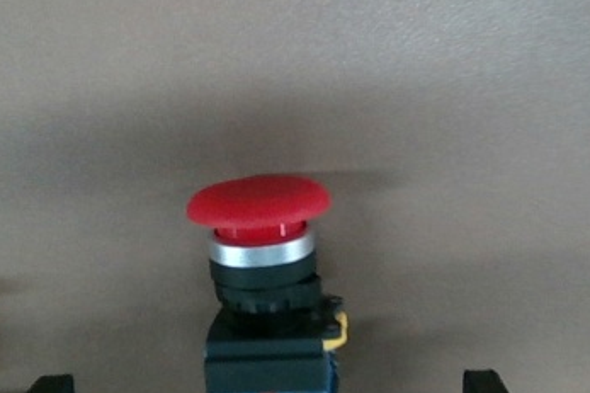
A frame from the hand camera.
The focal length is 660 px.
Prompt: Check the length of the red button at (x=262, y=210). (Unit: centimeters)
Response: 3.8 centimetres

